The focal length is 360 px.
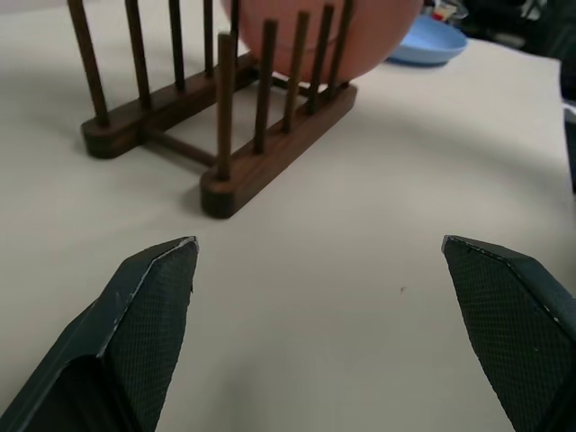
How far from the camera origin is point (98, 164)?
9.12 inches

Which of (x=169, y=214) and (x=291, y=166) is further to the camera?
(x=291, y=166)

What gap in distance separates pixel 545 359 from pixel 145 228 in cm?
18.4

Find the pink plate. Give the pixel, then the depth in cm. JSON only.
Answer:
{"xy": [361, 36], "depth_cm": 27.0}

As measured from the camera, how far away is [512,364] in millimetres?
72

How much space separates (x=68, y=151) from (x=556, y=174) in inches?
15.36

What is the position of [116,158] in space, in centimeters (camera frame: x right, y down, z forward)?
(-11.6, -4.0, 23.9)

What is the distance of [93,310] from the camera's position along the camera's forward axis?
63 millimetres

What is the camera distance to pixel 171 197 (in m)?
0.217

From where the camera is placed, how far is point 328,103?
0.302 m

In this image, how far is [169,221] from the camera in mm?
202

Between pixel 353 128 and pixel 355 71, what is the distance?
48 mm

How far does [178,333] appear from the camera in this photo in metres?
0.085

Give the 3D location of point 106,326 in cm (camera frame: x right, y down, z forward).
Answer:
(-3.1, 1.8, 5.9)

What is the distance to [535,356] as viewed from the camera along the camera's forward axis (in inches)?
2.56

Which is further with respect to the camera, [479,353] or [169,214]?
[169,214]

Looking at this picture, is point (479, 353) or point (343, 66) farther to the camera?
point (343, 66)

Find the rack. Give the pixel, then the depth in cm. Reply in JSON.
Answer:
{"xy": [226, 136], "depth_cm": 18.6}

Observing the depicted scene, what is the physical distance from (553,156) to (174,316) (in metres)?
0.385
